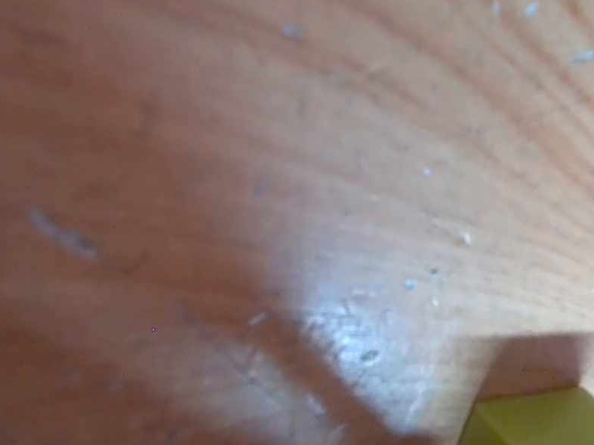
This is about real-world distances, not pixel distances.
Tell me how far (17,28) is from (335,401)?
5.6 cm

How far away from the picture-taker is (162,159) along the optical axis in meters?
0.05

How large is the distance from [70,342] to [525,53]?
62 millimetres

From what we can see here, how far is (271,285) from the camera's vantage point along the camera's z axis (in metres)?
0.06

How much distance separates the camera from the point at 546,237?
0.255 ft

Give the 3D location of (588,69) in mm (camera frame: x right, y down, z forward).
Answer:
(42, -21, 68)

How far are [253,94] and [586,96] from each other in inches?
1.93

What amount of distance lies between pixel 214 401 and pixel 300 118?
3.6cm

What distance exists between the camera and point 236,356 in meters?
0.07

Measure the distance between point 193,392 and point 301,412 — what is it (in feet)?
0.06

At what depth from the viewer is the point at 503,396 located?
0.09 m

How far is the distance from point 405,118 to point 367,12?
1.2 centimetres

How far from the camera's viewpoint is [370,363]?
0.245 feet

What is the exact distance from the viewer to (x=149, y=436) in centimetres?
6.6

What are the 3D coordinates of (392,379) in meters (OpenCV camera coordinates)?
(0.016, 0.023, 0.078)

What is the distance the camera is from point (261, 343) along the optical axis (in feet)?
0.22

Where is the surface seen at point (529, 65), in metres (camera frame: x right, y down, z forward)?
(0.031, -0.020, 0.064)

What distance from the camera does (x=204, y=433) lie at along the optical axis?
6.9 cm
